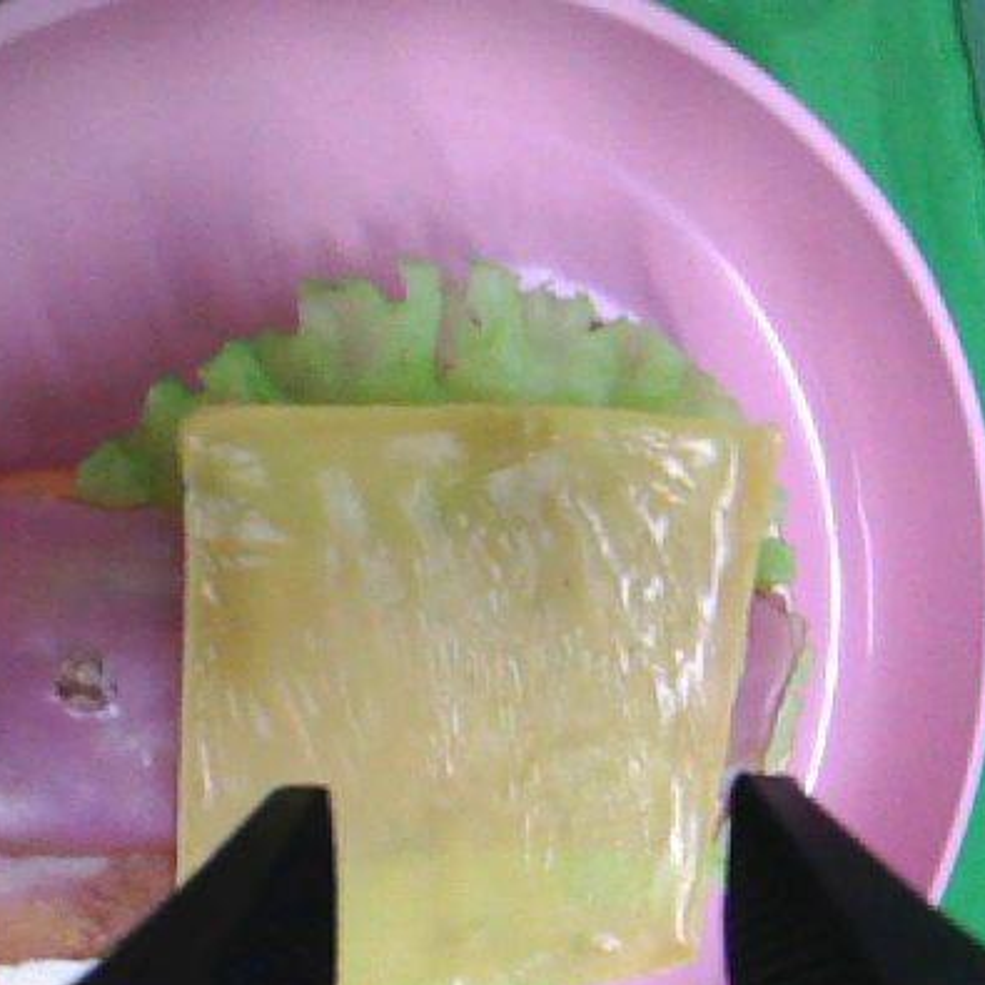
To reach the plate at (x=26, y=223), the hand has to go left.
